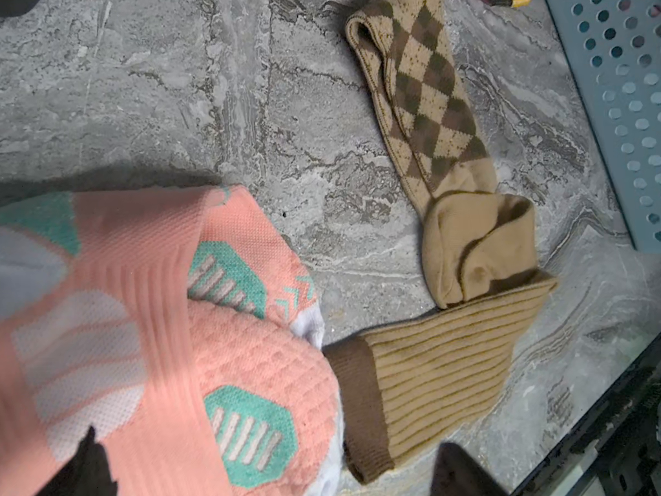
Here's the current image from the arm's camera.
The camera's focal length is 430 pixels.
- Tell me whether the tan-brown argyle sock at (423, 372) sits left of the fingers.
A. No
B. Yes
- A. No
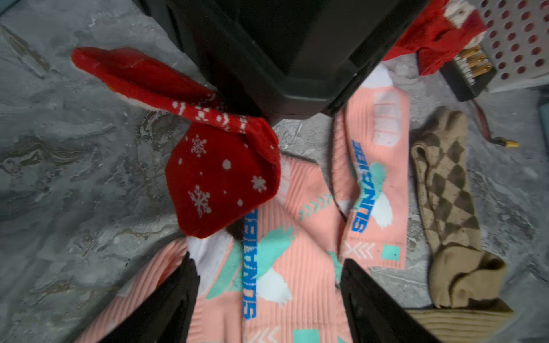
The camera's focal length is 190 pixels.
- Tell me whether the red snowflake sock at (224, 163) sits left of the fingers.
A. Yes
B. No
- A. Yes
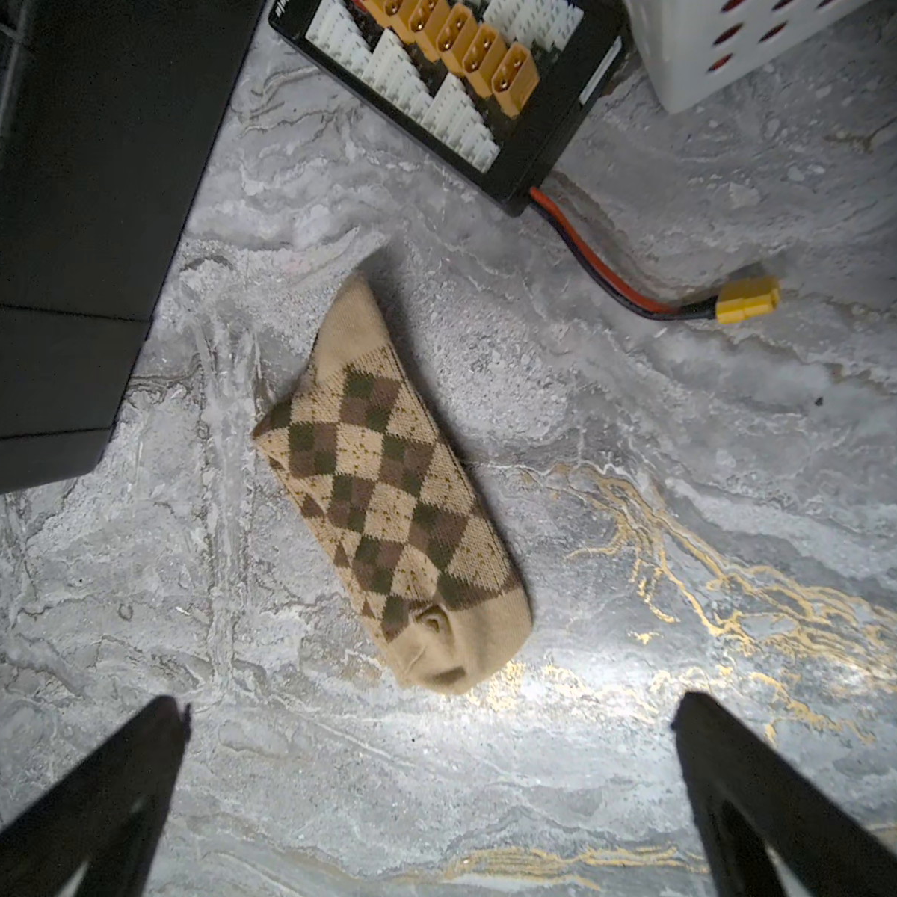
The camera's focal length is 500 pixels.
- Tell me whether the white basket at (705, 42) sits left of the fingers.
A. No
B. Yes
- A. No
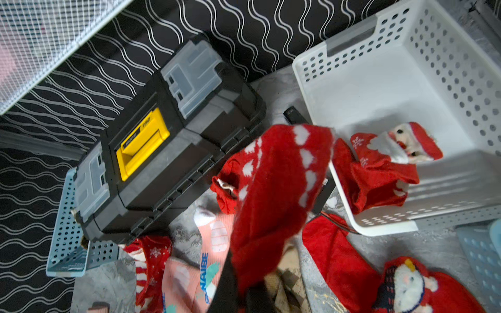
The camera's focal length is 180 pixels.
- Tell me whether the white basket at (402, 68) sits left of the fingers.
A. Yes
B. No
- B. No
